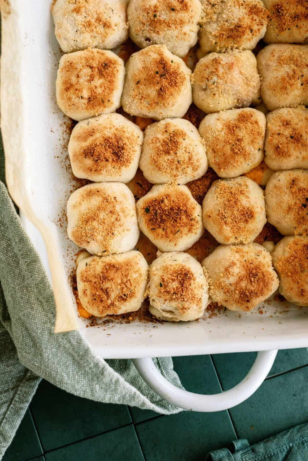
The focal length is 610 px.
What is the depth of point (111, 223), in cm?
46.7
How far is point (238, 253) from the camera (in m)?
0.473
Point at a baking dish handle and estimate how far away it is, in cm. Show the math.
Pixel: (210, 399)
Edge pixels: (152, 388), (262, 381)
Size in pixels = sqrt((262 - 152)^2 + (388 - 381)^2) = 110 px
Real size ≈ 8.0 cm
Depth = focal length * real size / size in pixels = 610 * 8.0 / 110 = 44.4 cm
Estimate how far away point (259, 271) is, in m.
0.468
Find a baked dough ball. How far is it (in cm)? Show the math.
Pixel: (240, 276)
Edge pixels: (204, 268), (278, 283)
Size in pixels = sqrt((278 - 204)^2 + (283 - 268)^2) = 76 px
Real size ≈ 5.8 cm
Depth = focal length * real size / size in pixels = 610 * 5.8 / 76 = 46.6 cm
